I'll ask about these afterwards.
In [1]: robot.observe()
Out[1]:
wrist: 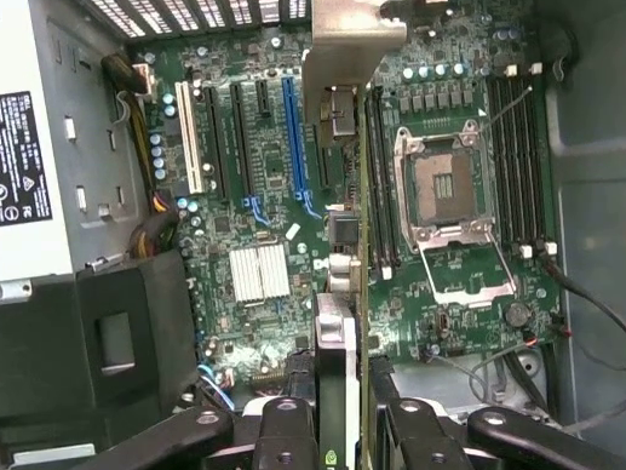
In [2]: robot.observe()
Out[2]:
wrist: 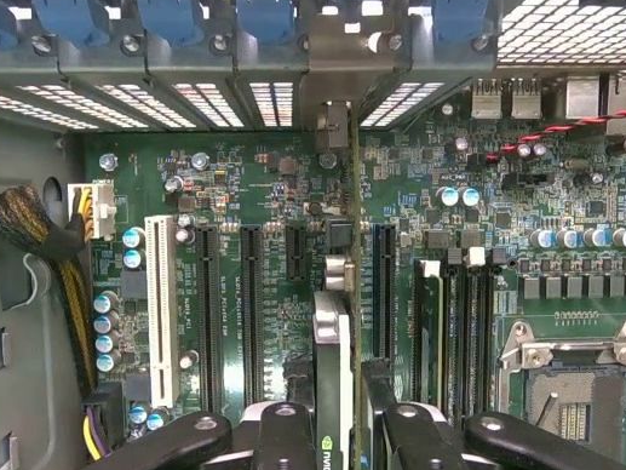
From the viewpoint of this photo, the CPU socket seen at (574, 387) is 23.2 cm away.
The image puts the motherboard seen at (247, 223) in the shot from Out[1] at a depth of 38.4 cm.
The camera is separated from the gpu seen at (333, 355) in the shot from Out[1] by 13.4 cm.
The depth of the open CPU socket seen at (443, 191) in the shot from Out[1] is 38.8 cm.
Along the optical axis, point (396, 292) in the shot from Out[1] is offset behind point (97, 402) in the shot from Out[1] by 14.6 cm.
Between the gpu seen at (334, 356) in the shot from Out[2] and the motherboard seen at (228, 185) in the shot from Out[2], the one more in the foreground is the gpu.
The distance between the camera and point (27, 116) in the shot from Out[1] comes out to 23.2 cm.
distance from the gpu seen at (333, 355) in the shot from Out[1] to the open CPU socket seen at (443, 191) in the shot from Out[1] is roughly 28.2 cm
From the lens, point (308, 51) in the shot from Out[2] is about 11.0 cm away.
